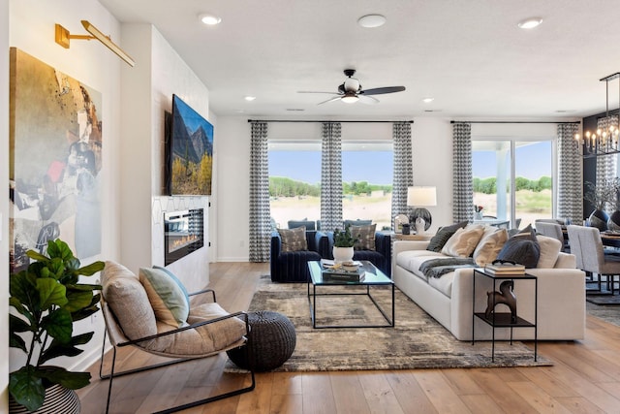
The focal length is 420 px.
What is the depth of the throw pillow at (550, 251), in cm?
360.0
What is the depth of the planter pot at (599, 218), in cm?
574.2
